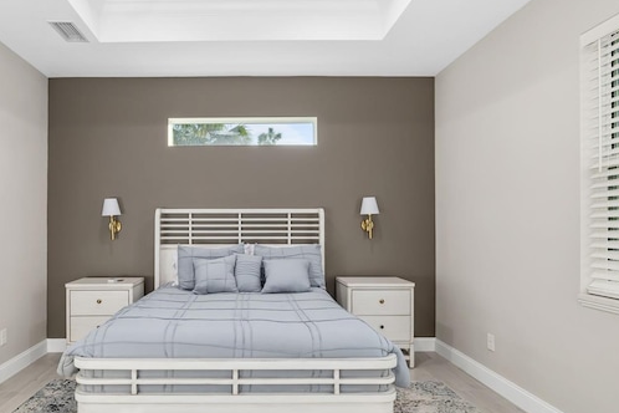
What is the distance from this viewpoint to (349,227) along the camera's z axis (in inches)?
182

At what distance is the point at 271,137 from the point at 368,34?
140 centimetres

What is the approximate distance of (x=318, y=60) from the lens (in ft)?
13.7

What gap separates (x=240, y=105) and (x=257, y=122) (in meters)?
0.25

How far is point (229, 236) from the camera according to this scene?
4.48 meters

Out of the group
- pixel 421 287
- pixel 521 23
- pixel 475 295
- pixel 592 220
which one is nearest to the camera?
pixel 592 220

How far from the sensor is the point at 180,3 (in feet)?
11.9

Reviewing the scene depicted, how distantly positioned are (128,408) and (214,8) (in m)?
3.04

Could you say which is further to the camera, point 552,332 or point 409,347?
point 409,347

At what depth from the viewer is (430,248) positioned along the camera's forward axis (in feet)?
15.4

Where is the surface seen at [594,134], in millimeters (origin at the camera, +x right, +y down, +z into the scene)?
(1614, -402, 2675)

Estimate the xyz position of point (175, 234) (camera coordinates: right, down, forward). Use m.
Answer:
(-1.37, 0.29, 4.45)

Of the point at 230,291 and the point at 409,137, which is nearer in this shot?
the point at 230,291

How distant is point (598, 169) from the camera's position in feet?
8.64

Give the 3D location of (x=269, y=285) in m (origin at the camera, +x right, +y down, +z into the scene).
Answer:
(-0.35, 0.67, 3.73)

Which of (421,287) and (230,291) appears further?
(421,287)

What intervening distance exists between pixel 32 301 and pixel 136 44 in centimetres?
257

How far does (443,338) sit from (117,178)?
144 inches

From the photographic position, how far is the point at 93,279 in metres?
4.22

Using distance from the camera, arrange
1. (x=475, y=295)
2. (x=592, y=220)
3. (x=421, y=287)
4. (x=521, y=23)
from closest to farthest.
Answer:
(x=592, y=220) < (x=521, y=23) < (x=475, y=295) < (x=421, y=287)

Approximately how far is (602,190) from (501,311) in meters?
1.26

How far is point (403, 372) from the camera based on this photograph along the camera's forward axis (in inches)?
97.7

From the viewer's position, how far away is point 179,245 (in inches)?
164
